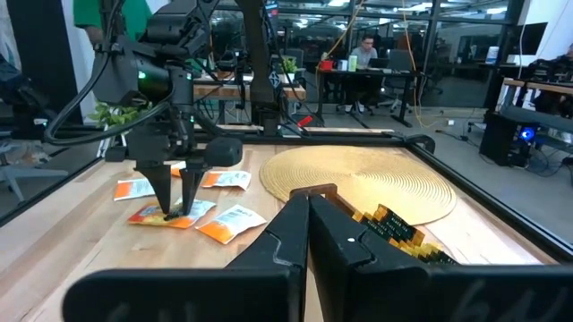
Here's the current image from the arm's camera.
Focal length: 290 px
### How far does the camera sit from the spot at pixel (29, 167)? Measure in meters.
1.95 m or so.

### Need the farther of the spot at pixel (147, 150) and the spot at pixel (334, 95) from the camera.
The farther one is the spot at pixel (334, 95).

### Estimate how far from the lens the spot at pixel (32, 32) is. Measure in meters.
The spot at pixel (32, 32) sits about 2.39 m away.

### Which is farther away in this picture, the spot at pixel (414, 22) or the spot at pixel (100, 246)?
The spot at pixel (414, 22) is further.

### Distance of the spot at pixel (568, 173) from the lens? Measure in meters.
It's 2.83 m away.

